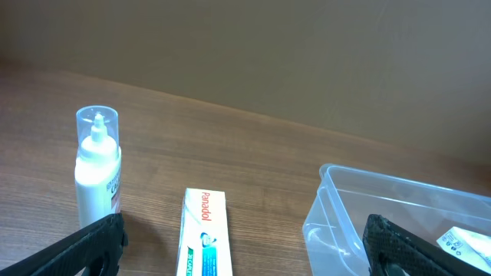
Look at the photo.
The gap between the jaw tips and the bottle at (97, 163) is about 6 in.
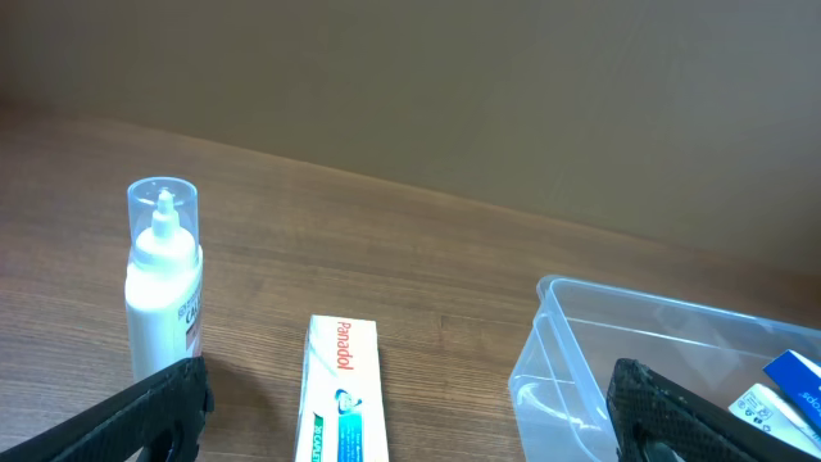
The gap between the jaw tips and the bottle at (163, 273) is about 6 in.
